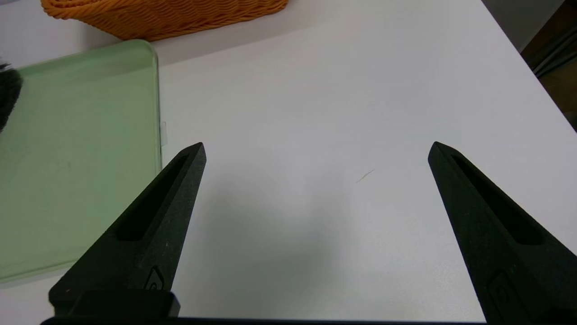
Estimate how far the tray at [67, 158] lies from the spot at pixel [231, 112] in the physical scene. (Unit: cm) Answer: 18.9
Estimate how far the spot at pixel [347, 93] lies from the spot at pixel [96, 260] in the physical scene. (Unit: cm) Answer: 29.2
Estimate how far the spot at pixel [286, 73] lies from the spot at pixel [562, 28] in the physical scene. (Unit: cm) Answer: 74.7
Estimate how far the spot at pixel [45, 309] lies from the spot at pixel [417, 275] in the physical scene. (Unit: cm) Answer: 33.0
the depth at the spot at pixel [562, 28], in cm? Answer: 67.3
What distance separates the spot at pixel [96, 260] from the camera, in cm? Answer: 6.5
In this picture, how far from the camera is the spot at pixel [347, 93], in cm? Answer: 31.8
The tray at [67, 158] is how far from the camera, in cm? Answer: 32.3
